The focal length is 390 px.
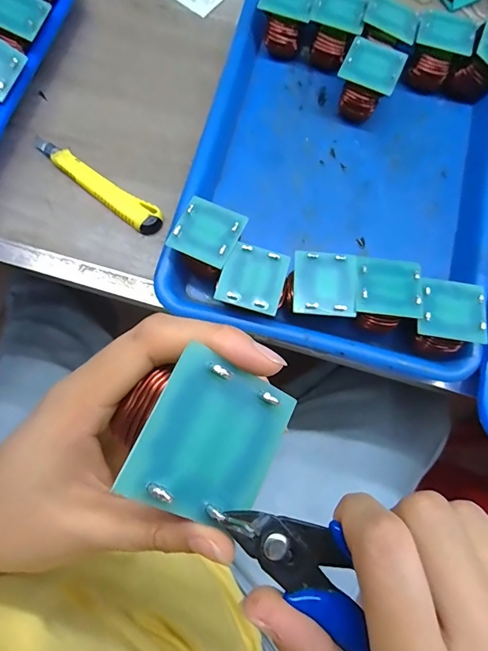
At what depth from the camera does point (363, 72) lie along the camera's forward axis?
322 mm

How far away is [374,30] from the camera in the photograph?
33.7 centimetres

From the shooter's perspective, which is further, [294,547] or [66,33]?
[66,33]

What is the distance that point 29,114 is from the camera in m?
0.36

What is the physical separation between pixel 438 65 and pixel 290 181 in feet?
0.55

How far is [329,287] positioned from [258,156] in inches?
6.06

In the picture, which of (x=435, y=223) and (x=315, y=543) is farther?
(x=435, y=223)

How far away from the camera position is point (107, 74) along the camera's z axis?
36.6 centimetres

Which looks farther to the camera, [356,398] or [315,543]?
[356,398]

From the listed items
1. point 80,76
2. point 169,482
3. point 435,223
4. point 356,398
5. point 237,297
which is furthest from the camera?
point 356,398

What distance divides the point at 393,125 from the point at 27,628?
0.46 meters

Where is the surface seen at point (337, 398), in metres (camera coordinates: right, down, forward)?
(0.115, 0.090, 0.478)

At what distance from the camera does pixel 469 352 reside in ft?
0.94

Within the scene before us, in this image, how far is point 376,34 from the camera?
34.0 cm

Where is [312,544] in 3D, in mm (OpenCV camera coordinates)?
(21, 67, 120)

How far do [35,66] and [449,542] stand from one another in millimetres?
444

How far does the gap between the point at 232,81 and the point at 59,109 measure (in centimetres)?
16.5

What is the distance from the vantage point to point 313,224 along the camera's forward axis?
0.34m

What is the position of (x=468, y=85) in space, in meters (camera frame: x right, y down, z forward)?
(0.206, -0.221, 0.358)

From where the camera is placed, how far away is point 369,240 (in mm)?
333

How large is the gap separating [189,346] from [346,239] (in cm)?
25.6

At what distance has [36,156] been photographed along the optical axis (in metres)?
0.35

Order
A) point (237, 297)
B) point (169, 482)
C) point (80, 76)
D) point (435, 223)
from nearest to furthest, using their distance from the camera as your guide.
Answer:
point (169, 482) < point (237, 297) < point (435, 223) < point (80, 76)
